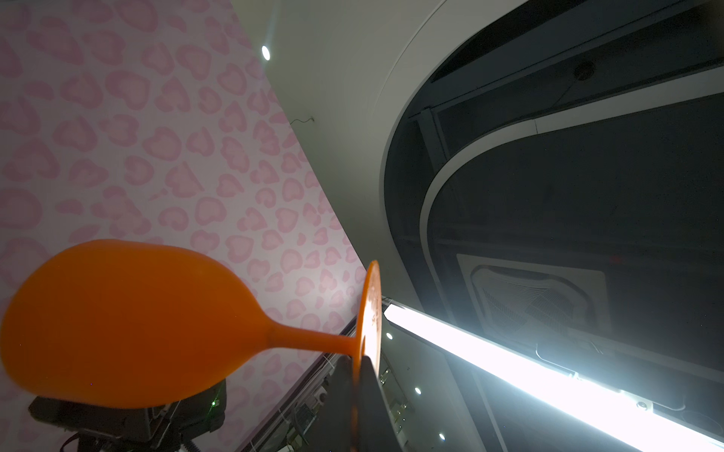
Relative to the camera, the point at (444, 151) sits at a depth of 2.24 m.
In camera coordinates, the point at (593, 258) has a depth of 1.52 m.
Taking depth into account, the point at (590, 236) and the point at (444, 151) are 1.16 m apart.
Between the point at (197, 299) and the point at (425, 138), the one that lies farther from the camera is the point at (425, 138).
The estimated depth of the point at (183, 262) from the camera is 0.13 m.
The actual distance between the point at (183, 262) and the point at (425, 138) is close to 2.41 m.
